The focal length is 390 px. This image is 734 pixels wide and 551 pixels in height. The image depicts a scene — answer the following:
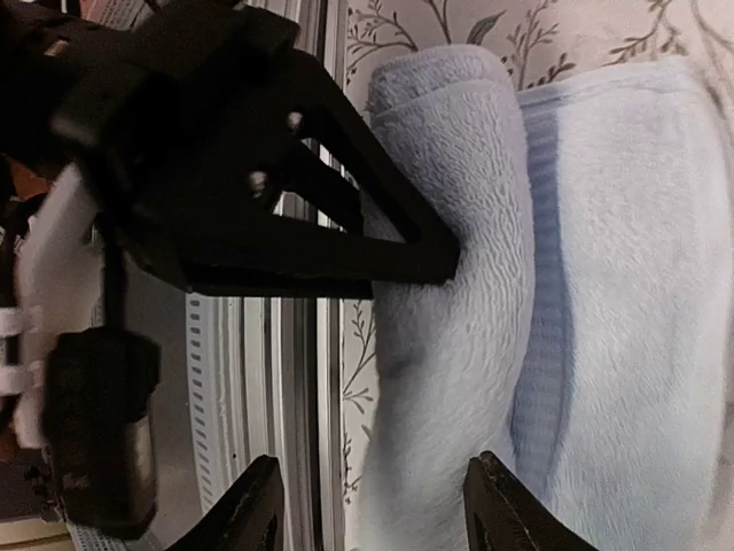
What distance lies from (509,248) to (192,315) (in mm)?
265

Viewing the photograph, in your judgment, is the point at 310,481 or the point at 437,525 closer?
the point at 437,525

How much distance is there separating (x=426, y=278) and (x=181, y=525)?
41.8 centimetres

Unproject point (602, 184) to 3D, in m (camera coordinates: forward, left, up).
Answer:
(0.122, -0.085, 0.032)

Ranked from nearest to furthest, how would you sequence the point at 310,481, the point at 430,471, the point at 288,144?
the point at 288,144, the point at 430,471, the point at 310,481

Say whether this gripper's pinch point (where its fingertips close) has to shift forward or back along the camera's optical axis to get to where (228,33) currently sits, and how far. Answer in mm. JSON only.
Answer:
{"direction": "back", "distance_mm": 19}

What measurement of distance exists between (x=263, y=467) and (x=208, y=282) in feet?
0.183

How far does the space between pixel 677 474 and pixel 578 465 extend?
0.040 meters

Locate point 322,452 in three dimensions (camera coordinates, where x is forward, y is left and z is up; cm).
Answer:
(21.6, 2.8, -10.7)

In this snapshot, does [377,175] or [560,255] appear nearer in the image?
[377,175]

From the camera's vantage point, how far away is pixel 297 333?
0.231 m

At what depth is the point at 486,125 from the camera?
0.364 ft

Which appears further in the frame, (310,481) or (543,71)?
(310,481)

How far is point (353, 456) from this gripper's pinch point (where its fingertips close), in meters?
0.106

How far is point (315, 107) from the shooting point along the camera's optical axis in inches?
4.04

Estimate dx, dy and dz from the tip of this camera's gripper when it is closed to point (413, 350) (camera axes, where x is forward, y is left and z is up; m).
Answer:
(0.027, -0.012, 0.028)

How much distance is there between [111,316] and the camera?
84 mm

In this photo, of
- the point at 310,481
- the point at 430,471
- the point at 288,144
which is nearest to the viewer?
the point at 288,144

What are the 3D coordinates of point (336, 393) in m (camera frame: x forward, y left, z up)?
(0.204, 0.017, -0.065)

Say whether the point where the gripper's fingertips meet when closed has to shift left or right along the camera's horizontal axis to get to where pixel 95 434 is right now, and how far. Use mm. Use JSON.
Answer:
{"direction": "left", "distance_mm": 61}

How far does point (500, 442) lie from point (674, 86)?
0.471 ft

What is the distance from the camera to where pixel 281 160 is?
9.7 cm

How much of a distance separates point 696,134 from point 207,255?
161mm

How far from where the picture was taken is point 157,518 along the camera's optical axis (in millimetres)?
388

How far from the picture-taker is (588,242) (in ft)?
0.411

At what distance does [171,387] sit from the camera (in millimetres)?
327

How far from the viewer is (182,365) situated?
1.010 feet
